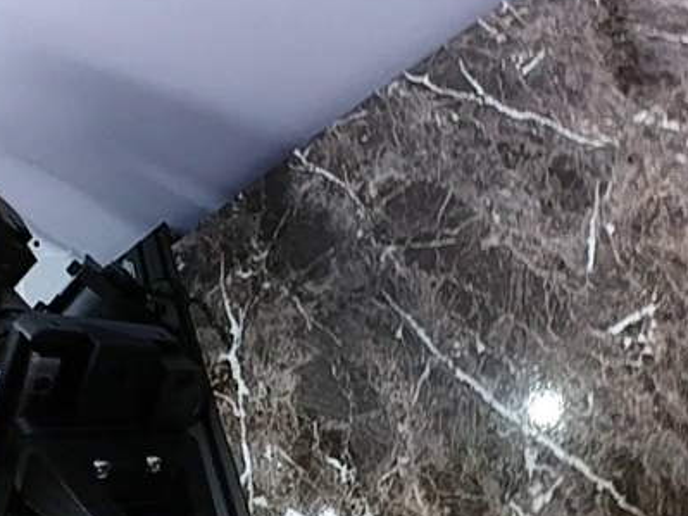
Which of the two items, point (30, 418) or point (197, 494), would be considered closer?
point (30, 418)

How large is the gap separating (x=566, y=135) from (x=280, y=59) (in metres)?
0.334

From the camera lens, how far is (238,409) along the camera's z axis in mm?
497

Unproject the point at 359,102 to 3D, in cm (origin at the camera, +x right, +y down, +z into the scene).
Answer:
(2.2, -19.5, 73.1)

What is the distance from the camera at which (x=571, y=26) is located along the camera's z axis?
0.595 m

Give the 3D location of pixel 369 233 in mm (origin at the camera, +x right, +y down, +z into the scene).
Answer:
(24, -22, 552)

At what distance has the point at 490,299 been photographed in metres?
0.448

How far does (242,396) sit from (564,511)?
293 mm

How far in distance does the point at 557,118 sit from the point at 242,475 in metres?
0.425

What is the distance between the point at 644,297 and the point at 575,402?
92 mm

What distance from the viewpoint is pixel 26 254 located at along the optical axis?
27.2 centimetres

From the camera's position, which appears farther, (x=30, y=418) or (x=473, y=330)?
(x=473, y=330)

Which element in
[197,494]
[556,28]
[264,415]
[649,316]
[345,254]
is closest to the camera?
[197,494]

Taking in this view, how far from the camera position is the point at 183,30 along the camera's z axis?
59.6 centimetres

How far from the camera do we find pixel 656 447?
32.3 cm

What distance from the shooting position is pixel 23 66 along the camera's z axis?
0.542m

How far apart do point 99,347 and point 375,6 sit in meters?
0.611

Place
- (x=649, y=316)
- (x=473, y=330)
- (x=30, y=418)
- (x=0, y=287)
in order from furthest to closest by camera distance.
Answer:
(x=473, y=330)
(x=649, y=316)
(x=0, y=287)
(x=30, y=418)

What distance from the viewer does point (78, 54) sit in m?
0.563

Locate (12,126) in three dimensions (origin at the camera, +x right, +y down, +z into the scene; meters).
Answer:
(-0.361, -0.153, 0.572)

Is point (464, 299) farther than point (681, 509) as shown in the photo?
Yes

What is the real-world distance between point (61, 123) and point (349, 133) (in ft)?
1.066

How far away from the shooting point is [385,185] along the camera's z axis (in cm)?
58.1
